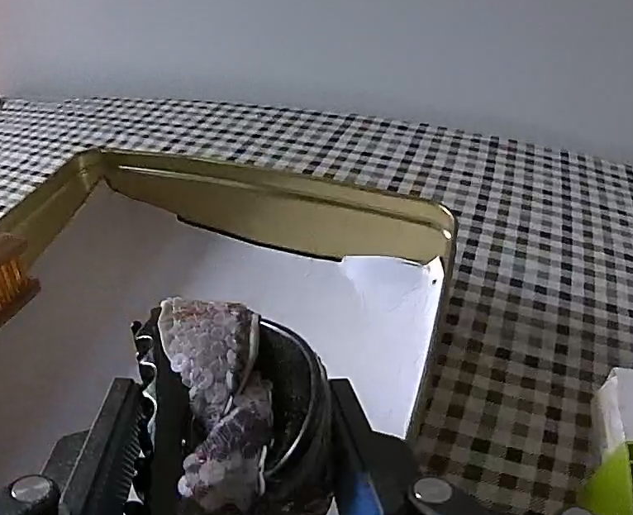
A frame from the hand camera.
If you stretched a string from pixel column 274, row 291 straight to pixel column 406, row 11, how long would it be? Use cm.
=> 22.9 centimeters
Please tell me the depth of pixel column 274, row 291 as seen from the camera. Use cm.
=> 22.5 centimeters
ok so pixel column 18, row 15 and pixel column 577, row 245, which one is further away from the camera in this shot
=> pixel column 18, row 15
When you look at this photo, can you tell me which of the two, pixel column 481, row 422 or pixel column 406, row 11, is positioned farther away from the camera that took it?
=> pixel column 406, row 11
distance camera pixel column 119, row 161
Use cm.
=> 24.0 centimeters
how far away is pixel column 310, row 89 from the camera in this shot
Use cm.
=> 39.0 centimeters
